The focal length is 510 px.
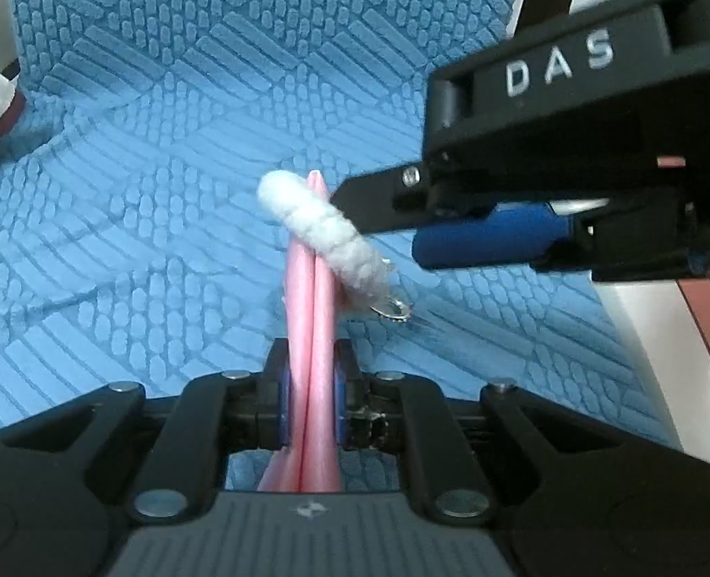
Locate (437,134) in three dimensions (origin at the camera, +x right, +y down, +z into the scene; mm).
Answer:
(17, -31, 102)

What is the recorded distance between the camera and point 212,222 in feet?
0.868

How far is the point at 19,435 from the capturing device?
0.226ft

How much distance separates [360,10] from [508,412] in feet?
1.015

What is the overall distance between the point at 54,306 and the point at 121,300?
34 millimetres

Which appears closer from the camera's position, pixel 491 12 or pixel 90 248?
pixel 90 248

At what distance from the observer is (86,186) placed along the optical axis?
0.263 metres

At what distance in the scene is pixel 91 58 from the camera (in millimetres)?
287

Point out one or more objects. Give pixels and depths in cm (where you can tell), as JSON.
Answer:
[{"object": "small metal charm", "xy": [393, 309]}, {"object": "blue textured quilted cloth", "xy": [192, 29], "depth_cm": 29.7}, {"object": "slim pink pointed holder", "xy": [309, 296], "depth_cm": 14.7}, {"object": "fluffy white ring-shaped hair tie", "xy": [325, 234]}]

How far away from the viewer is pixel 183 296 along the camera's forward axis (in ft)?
0.768

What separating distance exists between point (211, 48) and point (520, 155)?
289 millimetres

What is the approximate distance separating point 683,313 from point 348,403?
299mm

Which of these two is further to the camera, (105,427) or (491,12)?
(491,12)

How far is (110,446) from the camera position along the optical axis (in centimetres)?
7.3

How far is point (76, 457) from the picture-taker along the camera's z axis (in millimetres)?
66

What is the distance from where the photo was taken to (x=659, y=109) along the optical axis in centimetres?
6.5

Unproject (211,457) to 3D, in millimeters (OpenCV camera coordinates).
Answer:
(-21, 26, 72)

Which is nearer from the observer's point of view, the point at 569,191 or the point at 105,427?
the point at 105,427
